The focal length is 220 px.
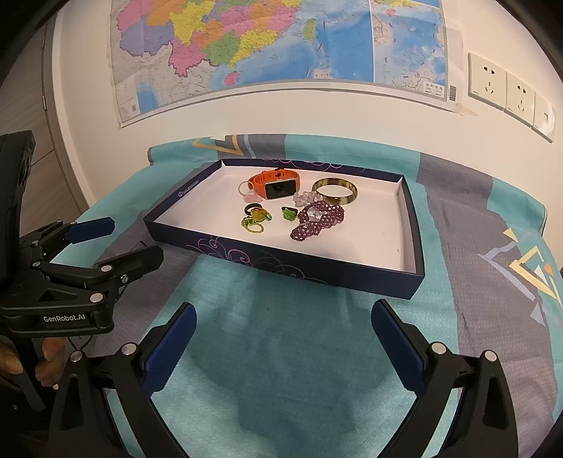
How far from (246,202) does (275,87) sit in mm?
249

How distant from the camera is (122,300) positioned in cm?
17.3

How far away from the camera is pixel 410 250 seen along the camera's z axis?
0.181 meters

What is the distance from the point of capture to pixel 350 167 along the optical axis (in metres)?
0.283

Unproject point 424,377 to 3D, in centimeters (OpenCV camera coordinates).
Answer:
(5.1, 4.8, 5.4)

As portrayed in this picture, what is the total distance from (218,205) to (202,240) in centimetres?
9.8

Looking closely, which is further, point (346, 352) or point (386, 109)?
point (386, 109)

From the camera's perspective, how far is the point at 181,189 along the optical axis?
10.98 inches

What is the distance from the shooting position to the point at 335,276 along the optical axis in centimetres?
16.6

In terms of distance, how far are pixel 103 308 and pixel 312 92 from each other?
0.413 metres

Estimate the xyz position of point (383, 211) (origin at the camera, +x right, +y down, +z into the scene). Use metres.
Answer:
(0.126, -0.040, 0.247)

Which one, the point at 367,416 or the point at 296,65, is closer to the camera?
the point at 367,416

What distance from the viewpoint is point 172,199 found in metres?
0.265

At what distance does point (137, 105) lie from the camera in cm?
44.4

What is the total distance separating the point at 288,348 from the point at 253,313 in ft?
0.132

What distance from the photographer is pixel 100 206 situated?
34.6 centimetres

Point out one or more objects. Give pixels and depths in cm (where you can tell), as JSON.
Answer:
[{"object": "tray", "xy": [317, 271], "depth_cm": 17.0}, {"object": "map", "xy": [264, 46]}]

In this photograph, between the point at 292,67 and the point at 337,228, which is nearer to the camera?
the point at 337,228
